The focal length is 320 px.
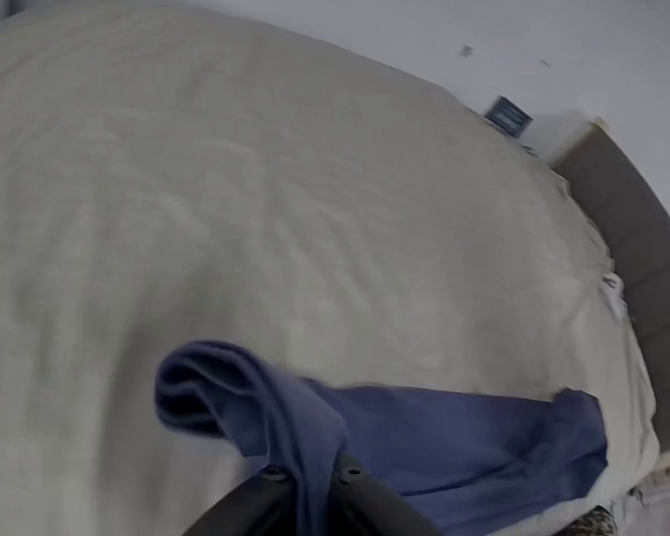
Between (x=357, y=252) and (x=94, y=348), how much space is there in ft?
0.92

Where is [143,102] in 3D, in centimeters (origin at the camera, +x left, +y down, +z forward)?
(25.5, -23.8, 35.8)

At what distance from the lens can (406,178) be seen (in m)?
0.50

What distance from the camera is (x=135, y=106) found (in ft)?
1.14

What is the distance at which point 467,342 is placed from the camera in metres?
0.37

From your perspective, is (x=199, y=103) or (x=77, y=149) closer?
(x=77, y=149)

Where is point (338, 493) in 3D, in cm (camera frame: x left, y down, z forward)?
(-0.2, 6.2, 7.5)

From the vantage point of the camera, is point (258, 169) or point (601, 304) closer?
point (258, 169)

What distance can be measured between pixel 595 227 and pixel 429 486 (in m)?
1.06

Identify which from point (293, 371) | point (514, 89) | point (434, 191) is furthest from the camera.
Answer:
point (514, 89)

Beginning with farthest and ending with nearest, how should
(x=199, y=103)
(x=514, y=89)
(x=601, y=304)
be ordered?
(x=514, y=89) > (x=601, y=304) > (x=199, y=103)

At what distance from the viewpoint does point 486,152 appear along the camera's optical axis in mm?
782

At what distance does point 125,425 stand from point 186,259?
15.1 centimetres

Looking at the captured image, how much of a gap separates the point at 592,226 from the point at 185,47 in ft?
4.00

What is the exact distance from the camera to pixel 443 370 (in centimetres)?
33.3

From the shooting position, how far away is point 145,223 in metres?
0.27

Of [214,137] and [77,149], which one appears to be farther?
[214,137]

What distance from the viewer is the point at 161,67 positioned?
42.5 centimetres

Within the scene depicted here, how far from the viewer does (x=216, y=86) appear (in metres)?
0.44

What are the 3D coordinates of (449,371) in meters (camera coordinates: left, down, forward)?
(-0.131, 0.114, 0.336)

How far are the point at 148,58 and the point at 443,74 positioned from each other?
93.2 centimetres

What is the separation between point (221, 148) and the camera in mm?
363

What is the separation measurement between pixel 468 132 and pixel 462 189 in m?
0.35
